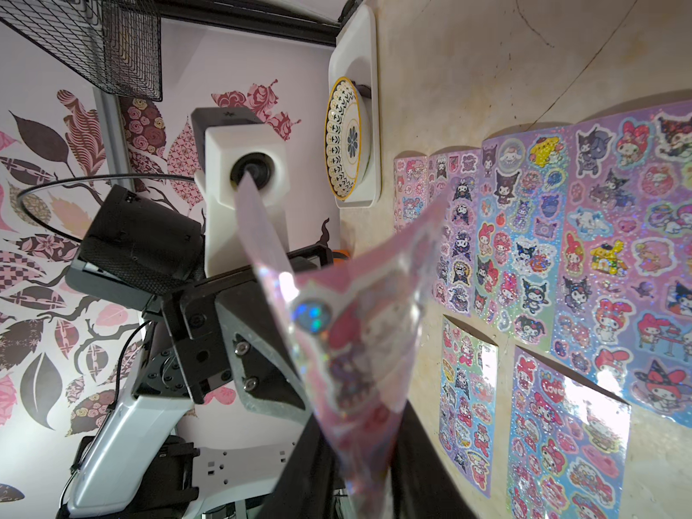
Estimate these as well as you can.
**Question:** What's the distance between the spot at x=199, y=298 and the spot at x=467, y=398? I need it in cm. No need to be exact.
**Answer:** 31

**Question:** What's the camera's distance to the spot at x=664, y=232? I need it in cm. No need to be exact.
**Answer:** 16

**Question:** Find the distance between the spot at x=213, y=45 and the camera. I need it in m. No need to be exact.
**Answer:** 0.60

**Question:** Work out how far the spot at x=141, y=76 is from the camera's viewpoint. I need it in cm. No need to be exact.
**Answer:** 54

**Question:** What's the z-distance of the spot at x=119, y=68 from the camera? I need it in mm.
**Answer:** 528

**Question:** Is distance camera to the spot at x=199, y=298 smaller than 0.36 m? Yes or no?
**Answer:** yes

